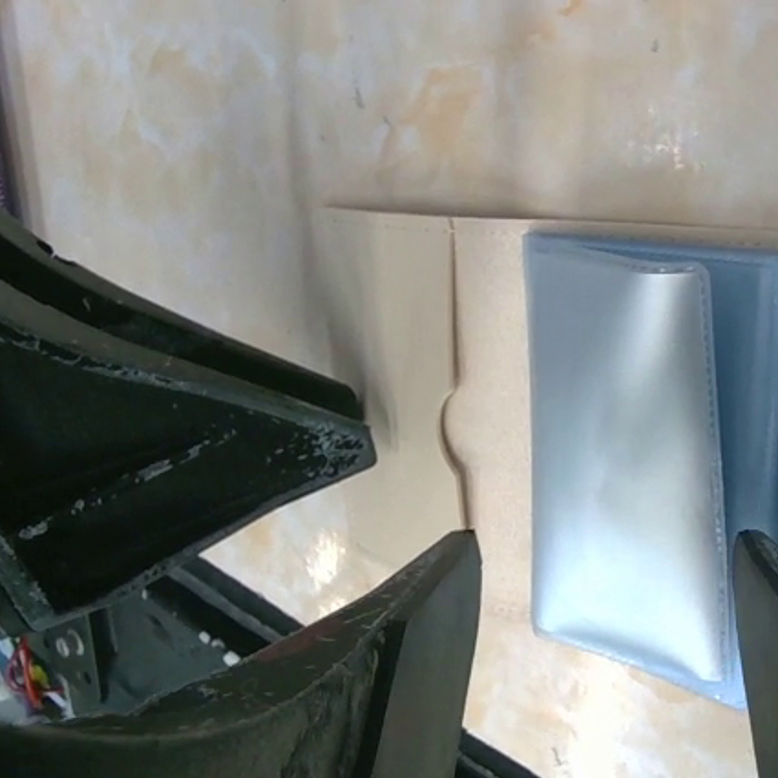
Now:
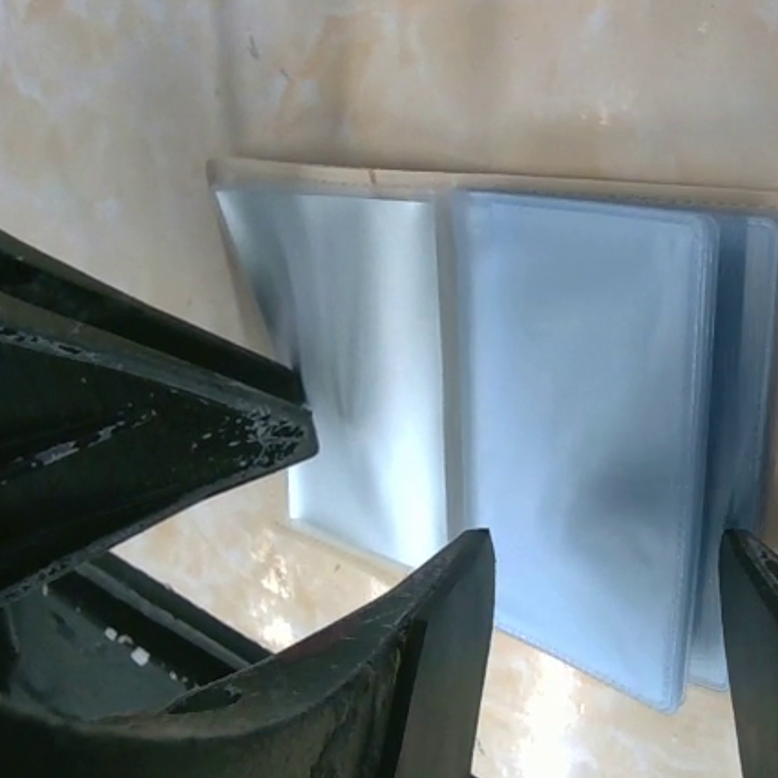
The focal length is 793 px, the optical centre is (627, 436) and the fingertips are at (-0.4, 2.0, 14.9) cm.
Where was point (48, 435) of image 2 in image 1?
[147, 455]
